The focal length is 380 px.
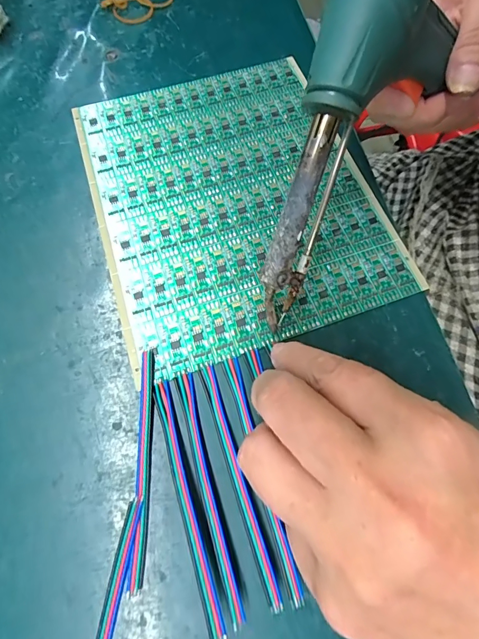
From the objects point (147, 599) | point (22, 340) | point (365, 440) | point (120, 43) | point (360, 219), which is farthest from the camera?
point (120, 43)

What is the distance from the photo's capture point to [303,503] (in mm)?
134

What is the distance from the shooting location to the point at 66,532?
0.183 meters

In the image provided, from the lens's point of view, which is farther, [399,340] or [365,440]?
[399,340]

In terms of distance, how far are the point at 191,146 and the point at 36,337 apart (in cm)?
14.7

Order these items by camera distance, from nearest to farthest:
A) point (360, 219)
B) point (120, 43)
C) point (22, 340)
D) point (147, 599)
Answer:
point (147, 599) < point (22, 340) < point (360, 219) < point (120, 43)

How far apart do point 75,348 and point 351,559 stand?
0.150 meters

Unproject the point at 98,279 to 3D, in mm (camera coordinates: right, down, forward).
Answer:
(-79, -24, 211)

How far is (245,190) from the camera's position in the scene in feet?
0.746

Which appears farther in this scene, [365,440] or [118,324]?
[118,324]

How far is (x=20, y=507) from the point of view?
0.604 feet

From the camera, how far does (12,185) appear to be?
0.223 metres

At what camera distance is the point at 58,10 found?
26.1cm

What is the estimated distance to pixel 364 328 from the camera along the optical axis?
20.9 centimetres

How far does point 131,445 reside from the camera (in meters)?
0.193

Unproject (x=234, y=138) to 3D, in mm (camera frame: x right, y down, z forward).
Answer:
(-4, -122, 236)

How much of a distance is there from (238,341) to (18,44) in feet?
0.924

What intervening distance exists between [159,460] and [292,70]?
0.265 metres

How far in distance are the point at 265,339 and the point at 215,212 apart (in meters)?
0.081

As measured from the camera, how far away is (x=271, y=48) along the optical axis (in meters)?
0.260

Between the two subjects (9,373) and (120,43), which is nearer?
(9,373)

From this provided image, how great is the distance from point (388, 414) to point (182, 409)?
0.333 ft

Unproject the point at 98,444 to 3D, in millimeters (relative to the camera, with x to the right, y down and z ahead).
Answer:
(-67, 56, 192)
